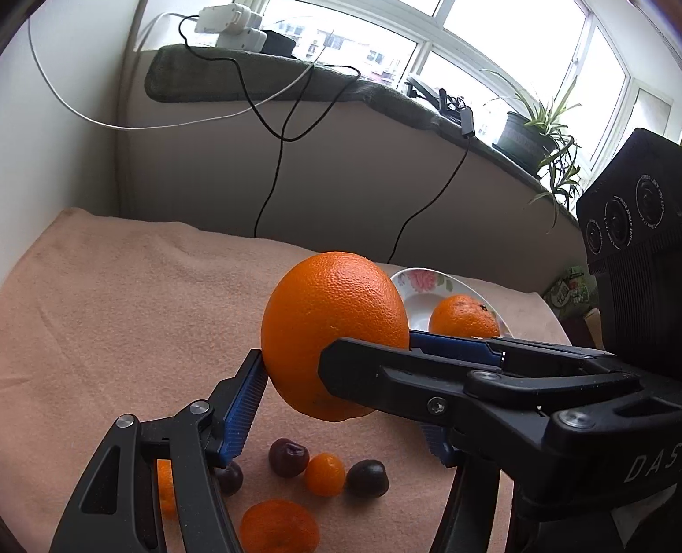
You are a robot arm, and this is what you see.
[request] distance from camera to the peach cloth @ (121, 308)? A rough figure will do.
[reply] approximately 16 cm
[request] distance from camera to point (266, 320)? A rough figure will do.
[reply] approximately 10 cm
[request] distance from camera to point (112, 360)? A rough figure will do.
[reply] approximately 13 cm
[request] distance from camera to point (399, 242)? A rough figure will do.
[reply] approximately 49 cm
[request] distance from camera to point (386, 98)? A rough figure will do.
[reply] approximately 32 cm
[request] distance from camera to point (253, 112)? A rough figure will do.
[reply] approximately 30 cm
